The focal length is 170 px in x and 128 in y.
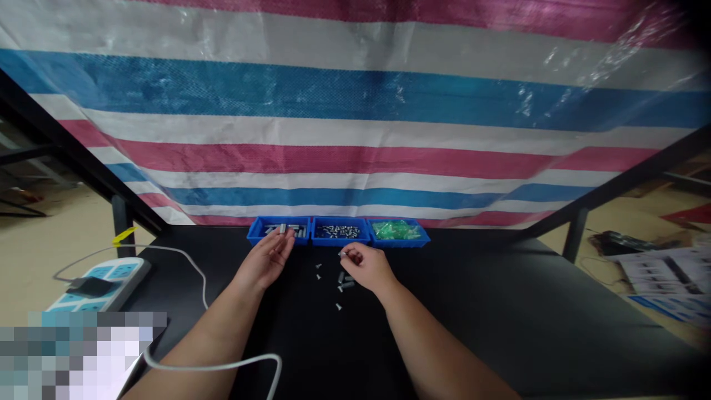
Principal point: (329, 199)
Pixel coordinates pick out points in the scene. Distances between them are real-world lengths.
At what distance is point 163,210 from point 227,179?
49.0 centimetres

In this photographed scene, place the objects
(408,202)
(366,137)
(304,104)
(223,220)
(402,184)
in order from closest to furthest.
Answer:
1. (304,104)
2. (366,137)
3. (402,184)
4. (408,202)
5. (223,220)

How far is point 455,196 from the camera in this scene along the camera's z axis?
1.415 feet

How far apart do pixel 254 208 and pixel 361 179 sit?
0.29m

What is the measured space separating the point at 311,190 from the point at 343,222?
0.17 meters

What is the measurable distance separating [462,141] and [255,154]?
0.39m

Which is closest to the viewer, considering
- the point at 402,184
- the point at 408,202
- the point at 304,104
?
the point at 304,104

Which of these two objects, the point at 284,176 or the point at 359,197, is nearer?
the point at 284,176

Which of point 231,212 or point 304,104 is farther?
point 231,212

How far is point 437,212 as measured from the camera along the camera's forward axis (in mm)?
484

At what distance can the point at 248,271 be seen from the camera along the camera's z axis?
0.30m

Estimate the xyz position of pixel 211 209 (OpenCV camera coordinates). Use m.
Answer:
(-0.305, 0.034, 0.450)

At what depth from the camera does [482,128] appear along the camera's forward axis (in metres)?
0.30

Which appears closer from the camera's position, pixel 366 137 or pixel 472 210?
pixel 366 137

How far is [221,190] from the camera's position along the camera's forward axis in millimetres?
392

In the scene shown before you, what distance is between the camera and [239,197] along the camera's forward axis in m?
0.41

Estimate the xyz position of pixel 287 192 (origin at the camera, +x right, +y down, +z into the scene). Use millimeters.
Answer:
(-100, -22, 410)

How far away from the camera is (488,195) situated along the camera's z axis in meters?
0.44

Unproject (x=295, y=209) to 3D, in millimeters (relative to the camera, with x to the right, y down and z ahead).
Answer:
(-90, 37, 467)

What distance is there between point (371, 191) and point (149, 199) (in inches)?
27.86

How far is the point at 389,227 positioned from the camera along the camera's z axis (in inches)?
17.84

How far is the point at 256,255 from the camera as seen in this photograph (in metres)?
0.32

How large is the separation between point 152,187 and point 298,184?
485mm
